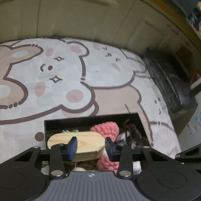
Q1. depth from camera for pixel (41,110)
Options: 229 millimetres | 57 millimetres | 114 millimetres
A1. 229 millimetres

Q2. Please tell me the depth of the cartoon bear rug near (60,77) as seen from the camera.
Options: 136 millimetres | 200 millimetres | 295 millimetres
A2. 295 millimetres

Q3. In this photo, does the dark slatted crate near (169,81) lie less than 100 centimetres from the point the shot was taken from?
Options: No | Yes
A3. Yes

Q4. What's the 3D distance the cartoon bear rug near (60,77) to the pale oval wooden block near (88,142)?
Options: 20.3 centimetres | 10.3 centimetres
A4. 20.3 centimetres

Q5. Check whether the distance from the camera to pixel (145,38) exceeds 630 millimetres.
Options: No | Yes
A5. No

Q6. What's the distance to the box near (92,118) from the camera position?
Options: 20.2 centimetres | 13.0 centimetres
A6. 20.2 centimetres

